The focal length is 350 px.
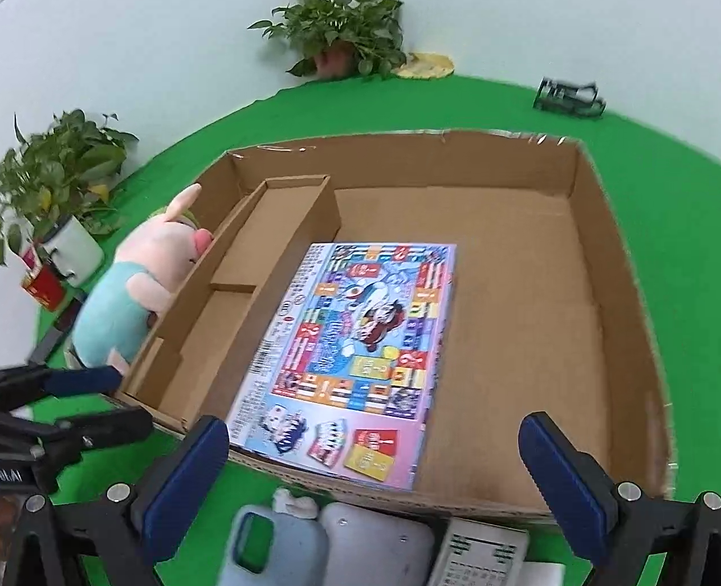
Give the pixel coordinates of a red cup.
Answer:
(44, 286)

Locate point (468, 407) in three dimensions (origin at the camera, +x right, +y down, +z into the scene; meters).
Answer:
(0.078, 0.083, 0.238)

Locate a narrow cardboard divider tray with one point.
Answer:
(235, 294)

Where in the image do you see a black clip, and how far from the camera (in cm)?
[569,96], 63.4 cm

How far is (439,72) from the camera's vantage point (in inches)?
38.55

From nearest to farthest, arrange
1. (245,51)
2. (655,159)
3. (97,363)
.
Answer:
(97,363), (655,159), (245,51)

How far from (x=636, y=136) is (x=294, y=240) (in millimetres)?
744

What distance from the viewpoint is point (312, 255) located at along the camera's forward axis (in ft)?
1.07

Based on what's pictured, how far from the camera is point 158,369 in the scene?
24.5cm

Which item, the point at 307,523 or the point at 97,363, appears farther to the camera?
the point at 97,363

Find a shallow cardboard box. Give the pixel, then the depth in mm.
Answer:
(617, 283), 224 mm

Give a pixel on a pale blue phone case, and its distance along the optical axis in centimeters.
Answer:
(264, 585), 15.0 centimeters

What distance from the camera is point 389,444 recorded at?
0.20 metres

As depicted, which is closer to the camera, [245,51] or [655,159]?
[655,159]

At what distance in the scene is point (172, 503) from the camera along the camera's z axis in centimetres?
6.3

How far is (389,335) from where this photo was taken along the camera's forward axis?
24.6 cm

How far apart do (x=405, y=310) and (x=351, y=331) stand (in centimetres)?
4.2

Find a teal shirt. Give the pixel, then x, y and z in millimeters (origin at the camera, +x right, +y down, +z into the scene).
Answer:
(109, 317), at (-219, 18, 248)

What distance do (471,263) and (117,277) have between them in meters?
0.34

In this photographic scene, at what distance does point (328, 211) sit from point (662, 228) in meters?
0.43

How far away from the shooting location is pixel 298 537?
6.49 inches

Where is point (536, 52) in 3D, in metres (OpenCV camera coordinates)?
(0.469, -0.671, 0.707)

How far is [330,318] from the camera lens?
0.27m
